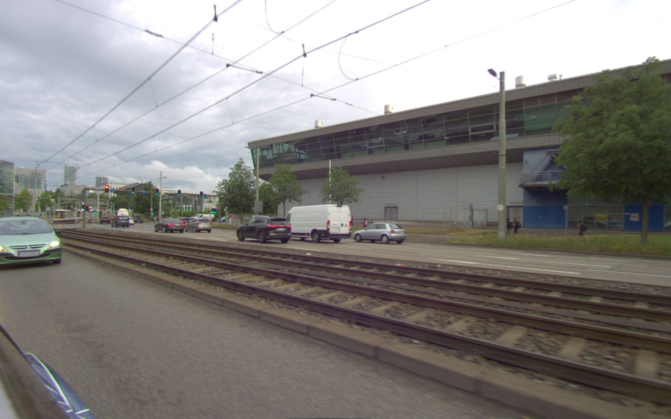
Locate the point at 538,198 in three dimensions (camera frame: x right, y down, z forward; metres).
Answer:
(23.02, -1.09, 38.57)

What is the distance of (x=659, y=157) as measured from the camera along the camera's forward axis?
667 inches

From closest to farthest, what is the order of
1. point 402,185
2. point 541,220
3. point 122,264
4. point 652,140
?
1. point 122,264
2. point 652,140
3. point 541,220
4. point 402,185

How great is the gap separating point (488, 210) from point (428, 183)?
9.03 metres

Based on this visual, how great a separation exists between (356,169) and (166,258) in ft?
143

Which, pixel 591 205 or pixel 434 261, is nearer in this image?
pixel 434 261

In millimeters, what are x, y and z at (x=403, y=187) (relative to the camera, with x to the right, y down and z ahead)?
(11127, -3083, 52809)

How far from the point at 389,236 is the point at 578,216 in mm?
25695

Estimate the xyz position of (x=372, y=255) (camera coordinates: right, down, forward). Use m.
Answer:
(1.79, 1.95, 14.76)

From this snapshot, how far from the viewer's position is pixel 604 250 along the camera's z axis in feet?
61.4

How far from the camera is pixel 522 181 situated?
4272cm

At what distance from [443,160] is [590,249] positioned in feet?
90.5

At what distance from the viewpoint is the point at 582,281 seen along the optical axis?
757 cm

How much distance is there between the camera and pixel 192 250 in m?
18.6

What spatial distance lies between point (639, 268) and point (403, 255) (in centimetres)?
791

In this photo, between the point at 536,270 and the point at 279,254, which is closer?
the point at 536,270

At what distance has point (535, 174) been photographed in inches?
1528

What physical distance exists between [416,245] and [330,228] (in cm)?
596

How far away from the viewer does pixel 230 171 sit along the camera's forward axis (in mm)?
53450

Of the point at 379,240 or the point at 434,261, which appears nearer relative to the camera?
the point at 434,261

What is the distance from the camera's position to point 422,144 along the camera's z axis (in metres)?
46.5

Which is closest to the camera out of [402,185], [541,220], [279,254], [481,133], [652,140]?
[279,254]

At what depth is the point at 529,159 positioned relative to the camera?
129 feet
